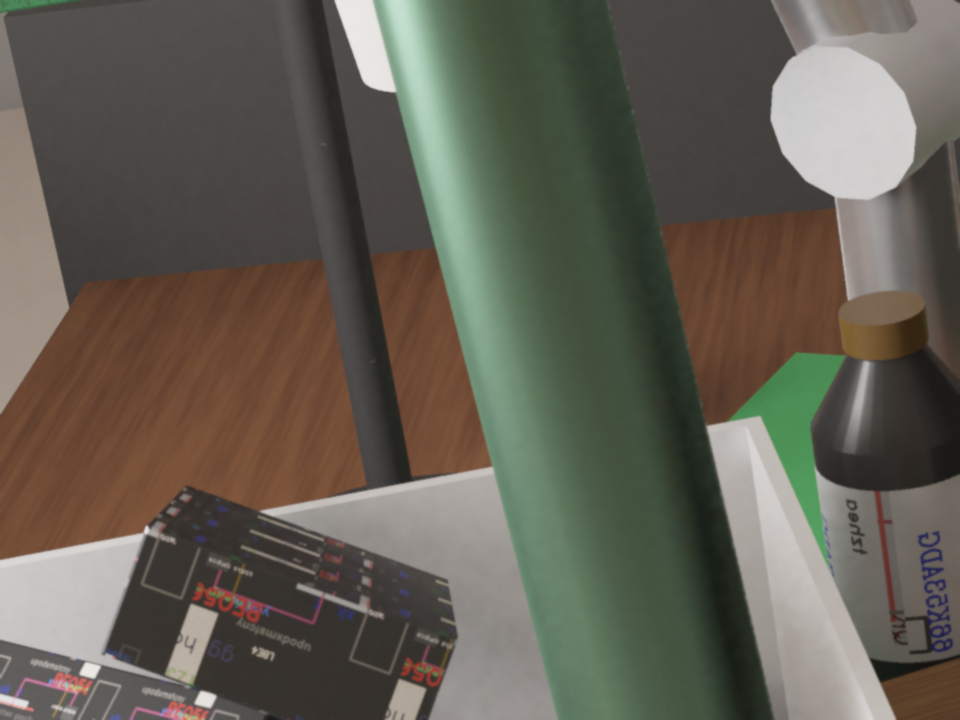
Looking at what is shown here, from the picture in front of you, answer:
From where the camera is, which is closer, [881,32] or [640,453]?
[640,453]

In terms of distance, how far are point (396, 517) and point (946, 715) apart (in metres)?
0.197

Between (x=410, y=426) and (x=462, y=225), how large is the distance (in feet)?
2.427

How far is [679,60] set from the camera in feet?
5.358

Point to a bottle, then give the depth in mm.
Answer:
(892, 484), 1166 mm

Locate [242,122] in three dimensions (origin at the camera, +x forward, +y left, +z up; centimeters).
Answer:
(167.9, 11.7, 11.7)

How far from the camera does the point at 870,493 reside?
117.0 centimetres

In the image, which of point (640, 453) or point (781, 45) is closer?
point (640, 453)

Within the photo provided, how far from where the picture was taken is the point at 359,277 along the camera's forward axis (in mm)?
1285

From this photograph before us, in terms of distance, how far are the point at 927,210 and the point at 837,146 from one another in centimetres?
4.3

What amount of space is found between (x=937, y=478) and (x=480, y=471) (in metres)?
0.158

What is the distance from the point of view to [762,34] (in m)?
1.622

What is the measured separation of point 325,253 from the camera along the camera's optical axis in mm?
1283

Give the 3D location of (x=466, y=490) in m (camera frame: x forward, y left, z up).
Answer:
(1.143, 0.005, -0.044)

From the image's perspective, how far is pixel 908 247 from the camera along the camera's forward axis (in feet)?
4.095

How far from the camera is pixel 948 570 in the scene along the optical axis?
46.45 inches

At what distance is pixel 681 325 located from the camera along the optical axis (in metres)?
0.780

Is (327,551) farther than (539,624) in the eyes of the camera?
Yes
